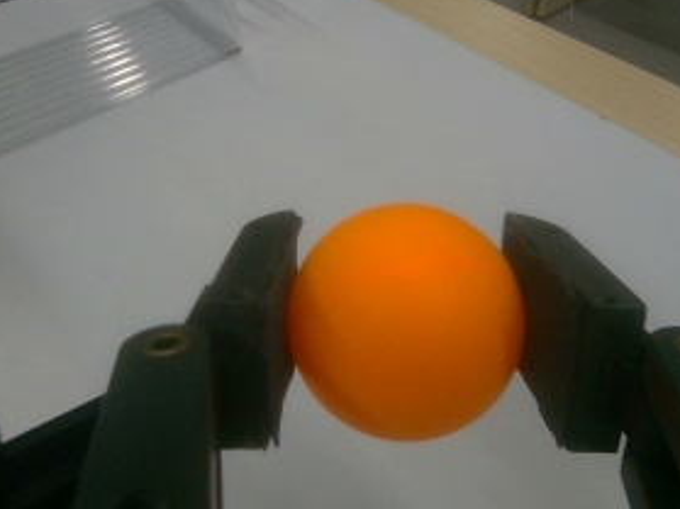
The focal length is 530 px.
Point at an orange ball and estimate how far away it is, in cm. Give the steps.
Pixel: (405, 303)
Edges: (405, 205), (405, 439)
Apparent span = 439 − 205 = 234 px
True span ≈ 3.4 cm
Depth = focal length × true span ÷ apparent span = 530 × 3.4 ÷ 234 = 7.7 cm
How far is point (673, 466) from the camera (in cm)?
6.2
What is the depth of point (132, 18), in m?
0.357
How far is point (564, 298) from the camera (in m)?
0.074
